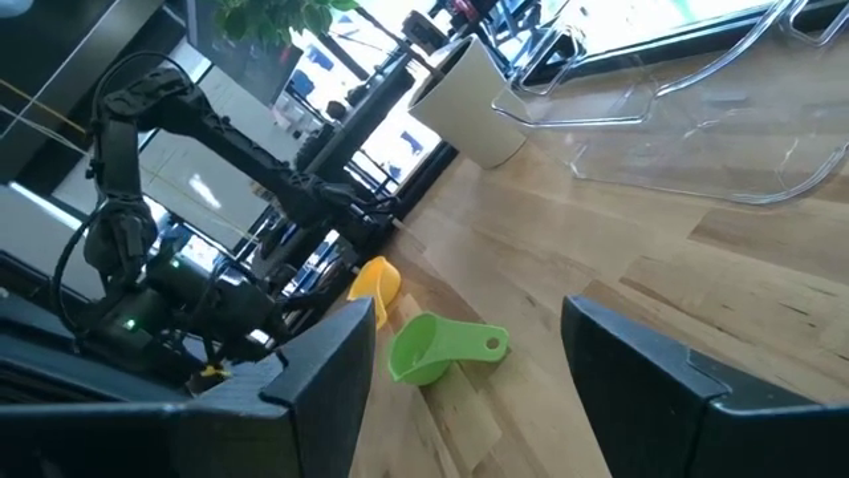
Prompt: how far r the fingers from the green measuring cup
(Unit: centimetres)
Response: Distance from the fingertips to the green measuring cup: 26.7 cm.

